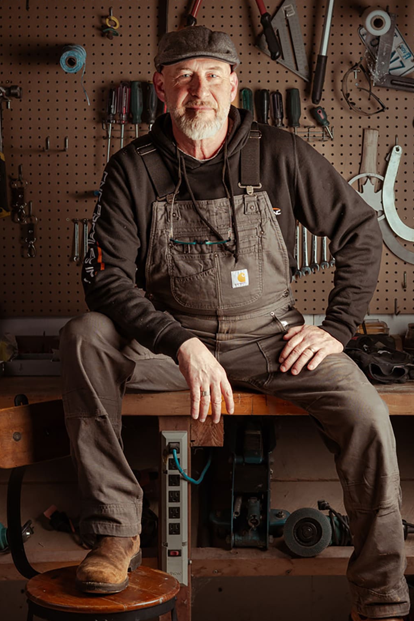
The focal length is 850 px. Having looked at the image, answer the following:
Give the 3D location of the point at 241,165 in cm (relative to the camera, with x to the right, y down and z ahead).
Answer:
(9, -40, 236)

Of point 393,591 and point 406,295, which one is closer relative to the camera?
point 393,591

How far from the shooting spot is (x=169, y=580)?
1.95m

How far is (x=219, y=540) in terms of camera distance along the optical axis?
8.37ft

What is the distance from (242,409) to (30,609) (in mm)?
737

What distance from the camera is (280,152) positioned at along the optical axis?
7.77 feet

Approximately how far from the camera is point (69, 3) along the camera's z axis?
9.74ft

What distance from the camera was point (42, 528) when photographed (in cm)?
262

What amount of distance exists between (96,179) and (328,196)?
96cm

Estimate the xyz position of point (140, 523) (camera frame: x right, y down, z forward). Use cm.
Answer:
(-17, 54, 213)

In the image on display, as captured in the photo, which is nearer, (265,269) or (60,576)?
(60,576)

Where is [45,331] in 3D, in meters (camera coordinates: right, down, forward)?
(-0.57, 0.07, 3.01)

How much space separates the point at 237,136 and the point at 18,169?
3.15ft

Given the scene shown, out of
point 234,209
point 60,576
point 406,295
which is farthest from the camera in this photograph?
point 406,295

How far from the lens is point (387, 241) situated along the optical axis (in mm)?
2994

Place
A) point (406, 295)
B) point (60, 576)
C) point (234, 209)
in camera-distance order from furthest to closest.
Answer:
point (406, 295) → point (234, 209) → point (60, 576)

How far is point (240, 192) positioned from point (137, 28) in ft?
3.09

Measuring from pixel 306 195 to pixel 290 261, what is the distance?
0.61 feet

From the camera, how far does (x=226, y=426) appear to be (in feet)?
8.33

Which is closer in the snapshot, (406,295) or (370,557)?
(370,557)

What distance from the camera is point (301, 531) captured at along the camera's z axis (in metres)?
2.37

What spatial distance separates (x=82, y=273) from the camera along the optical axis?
2.44 metres

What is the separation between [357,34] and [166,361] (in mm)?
1439
